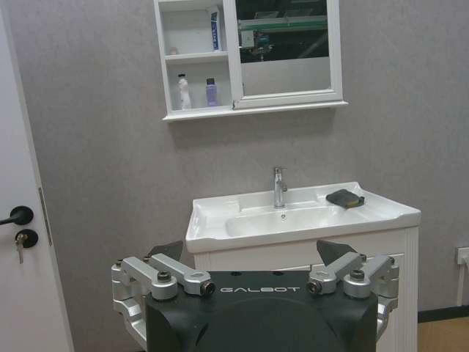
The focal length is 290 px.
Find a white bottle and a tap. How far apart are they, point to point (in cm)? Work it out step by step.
White bottle: at (186, 104), depth ≈ 115.4 cm
Tap: at (281, 187), depth ≈ 123.5 cm
Difference in the image plane ≈ 51.3 cm
Depth difference = 123.5 - 115.4 = 8.1 cm
Distance = √(difference in the image plane² + depth difference²) = √(51.3² + 8.1²) = 51.9 cm
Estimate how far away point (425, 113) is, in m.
1.317
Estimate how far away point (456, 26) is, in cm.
126.7
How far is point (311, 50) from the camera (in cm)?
117.2
